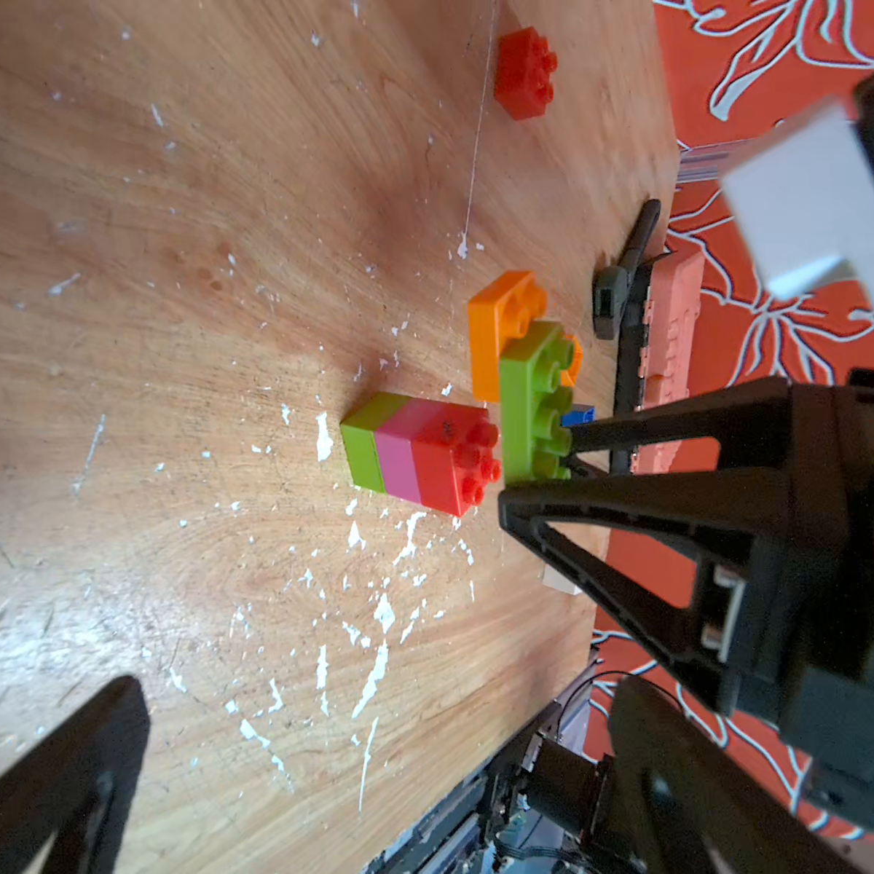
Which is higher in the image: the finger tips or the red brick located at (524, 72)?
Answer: the red brick located at (524, 72)
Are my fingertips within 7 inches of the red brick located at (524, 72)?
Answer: no
